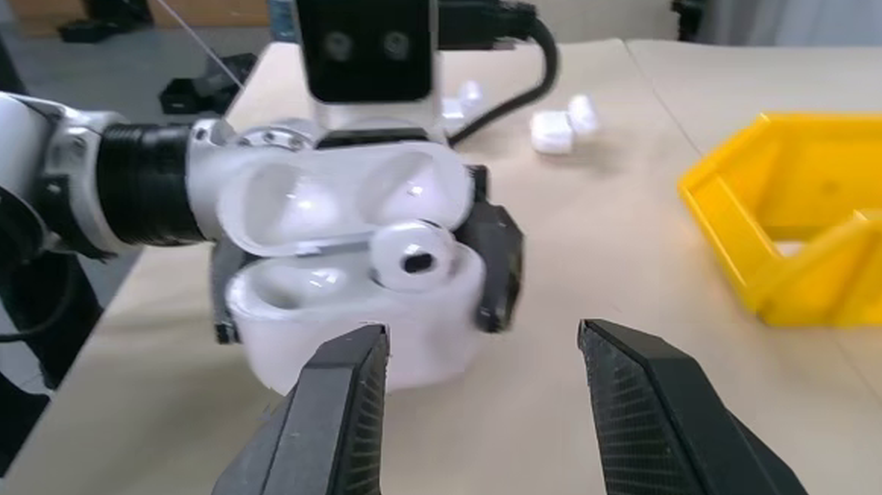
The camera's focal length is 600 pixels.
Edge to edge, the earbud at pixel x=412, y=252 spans 0.8 inches.
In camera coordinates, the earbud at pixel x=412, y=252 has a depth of 5.6 inches.
